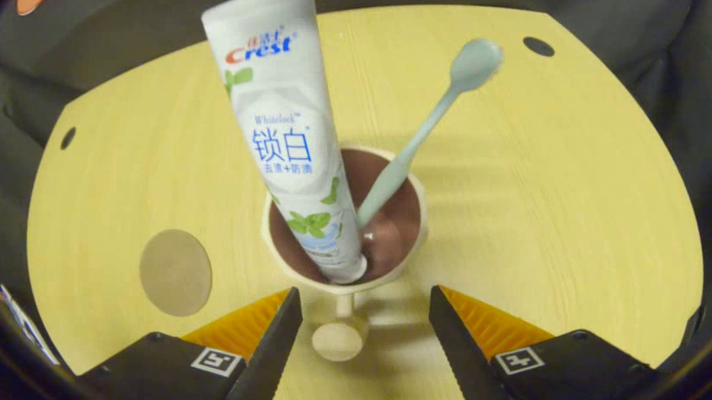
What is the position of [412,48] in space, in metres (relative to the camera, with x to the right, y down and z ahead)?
(0.071, -0.221, 0.315)

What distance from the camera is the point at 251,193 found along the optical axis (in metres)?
0.25

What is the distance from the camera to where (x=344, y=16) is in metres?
0.35

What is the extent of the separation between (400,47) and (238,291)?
36.0 centimetres

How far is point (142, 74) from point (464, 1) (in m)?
0.56

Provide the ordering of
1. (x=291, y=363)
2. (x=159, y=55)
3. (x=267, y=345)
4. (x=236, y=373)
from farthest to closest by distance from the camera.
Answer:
(x=159, y=55) > (x=291, y=363) > (x=267, y=345) > (x=236, y=373)

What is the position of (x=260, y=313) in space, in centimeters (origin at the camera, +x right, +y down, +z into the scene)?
(-4.4, 6.0, 11.8)

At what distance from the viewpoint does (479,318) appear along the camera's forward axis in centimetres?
10.6

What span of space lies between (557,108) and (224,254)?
0.40 meters

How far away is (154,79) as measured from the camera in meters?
0.33

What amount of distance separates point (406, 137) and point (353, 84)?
0.318 feet

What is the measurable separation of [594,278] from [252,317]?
0.29 m

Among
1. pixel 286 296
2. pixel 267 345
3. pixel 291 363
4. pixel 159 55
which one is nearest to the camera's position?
pixel 267 345

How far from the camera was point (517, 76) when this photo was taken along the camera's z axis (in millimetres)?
291

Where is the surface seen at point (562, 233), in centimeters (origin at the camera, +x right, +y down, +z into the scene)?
(19.1, 3.7, 21.5)

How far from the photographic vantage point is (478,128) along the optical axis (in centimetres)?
26.2

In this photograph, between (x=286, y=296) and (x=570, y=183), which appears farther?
(x=570, y=183)

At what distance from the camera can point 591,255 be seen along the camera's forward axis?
0.666 feet

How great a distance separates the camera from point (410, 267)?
0.22 meters

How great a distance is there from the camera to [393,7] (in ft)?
1.16

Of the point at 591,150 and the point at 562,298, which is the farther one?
the point at 591,150

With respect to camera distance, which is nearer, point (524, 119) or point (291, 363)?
point (291, 363)

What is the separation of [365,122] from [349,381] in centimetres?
26.4
